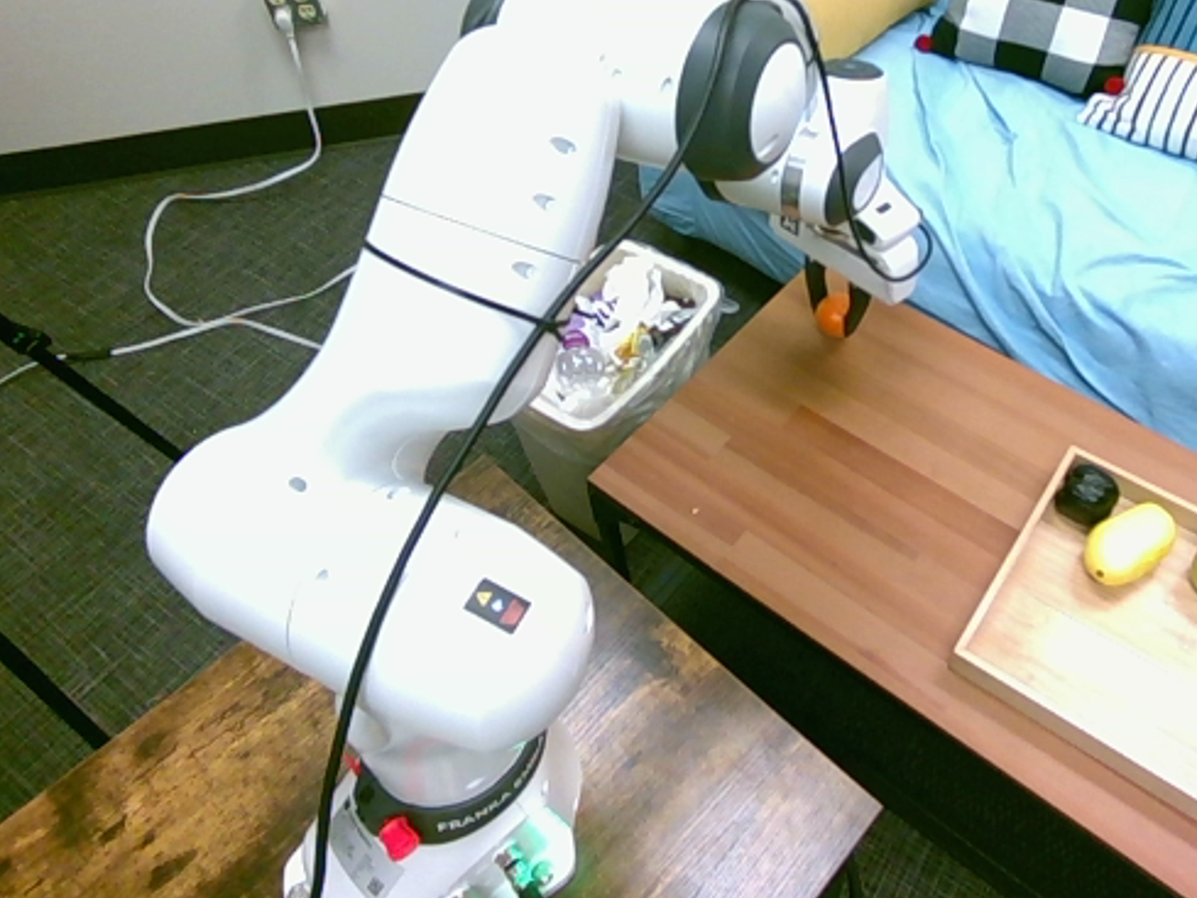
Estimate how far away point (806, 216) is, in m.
0.959
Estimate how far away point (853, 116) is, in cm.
94.9
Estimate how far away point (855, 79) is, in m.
0.957
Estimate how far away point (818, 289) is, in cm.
119.0
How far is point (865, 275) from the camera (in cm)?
109.4
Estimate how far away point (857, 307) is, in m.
1.153
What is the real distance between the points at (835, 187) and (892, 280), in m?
0.175
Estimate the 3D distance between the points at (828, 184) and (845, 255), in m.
0.193
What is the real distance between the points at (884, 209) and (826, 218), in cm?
12.2
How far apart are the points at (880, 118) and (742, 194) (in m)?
0.161
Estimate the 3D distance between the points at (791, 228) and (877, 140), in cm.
22.2
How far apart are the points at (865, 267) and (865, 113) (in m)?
0.195
